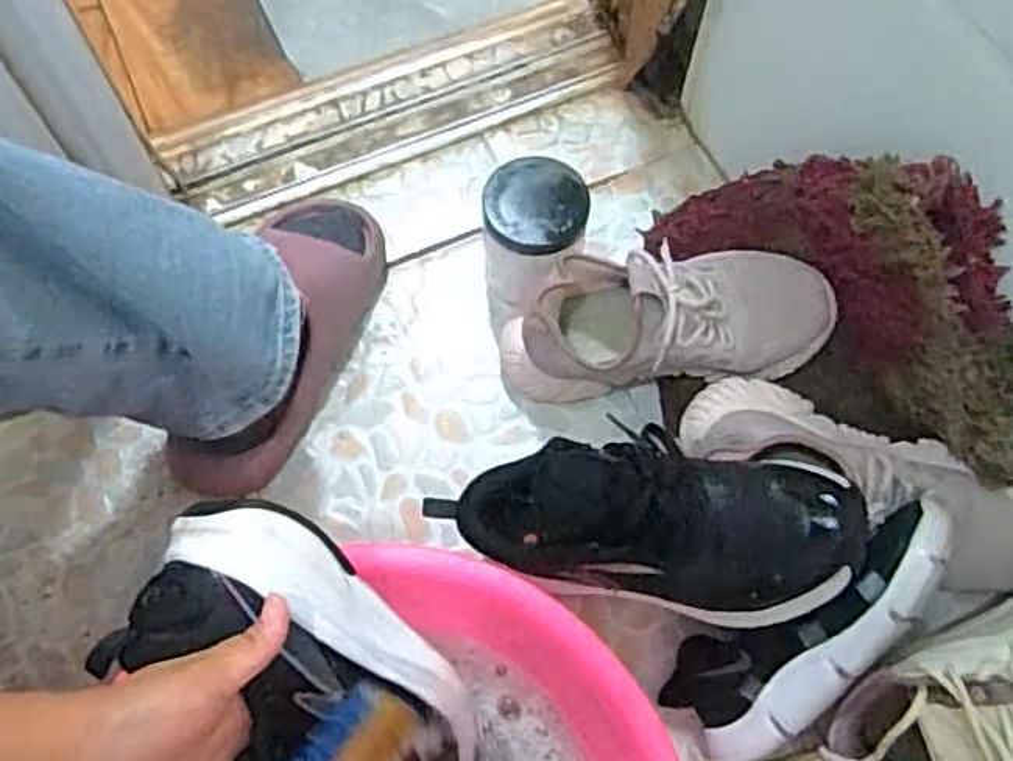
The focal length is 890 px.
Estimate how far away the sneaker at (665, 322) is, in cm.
67.4
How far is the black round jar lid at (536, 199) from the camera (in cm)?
68.1
